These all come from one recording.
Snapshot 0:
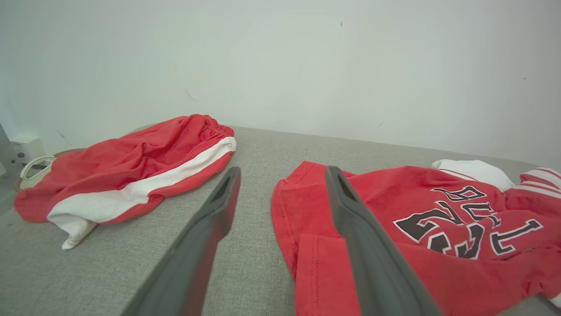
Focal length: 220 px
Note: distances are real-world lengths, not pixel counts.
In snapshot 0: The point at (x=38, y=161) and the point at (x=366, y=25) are 1.03 m apart.
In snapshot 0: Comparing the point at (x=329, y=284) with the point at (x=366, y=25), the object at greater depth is the point at (x=366, y=25).
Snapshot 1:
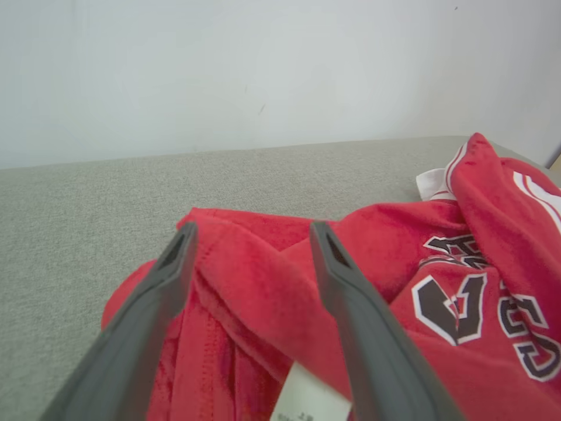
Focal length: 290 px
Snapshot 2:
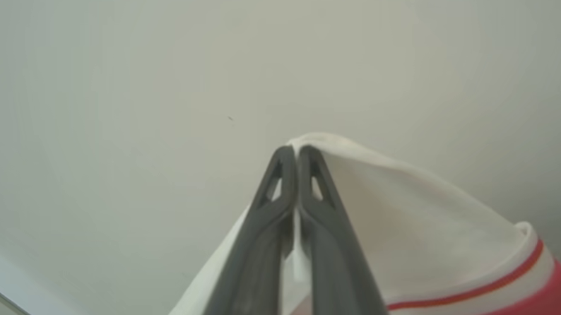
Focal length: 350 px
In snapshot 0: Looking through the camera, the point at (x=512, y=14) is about 0.49 m away.
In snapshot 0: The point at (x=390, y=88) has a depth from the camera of 0.58 m.
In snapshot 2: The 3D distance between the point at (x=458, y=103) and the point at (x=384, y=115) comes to 0.08 m.
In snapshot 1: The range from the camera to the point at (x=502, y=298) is 0.18 m.
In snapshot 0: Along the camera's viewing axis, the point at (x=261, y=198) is 0.26 m out.
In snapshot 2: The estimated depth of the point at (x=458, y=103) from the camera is 0.35 m.
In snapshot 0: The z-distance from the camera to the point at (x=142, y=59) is 0.56 m.
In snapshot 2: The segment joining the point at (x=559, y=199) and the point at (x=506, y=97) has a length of 0.15 m.
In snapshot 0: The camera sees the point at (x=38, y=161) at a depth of 0.64 m.
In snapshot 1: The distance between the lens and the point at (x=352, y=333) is 0.07 m.
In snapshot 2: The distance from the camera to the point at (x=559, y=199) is 0.37 m.
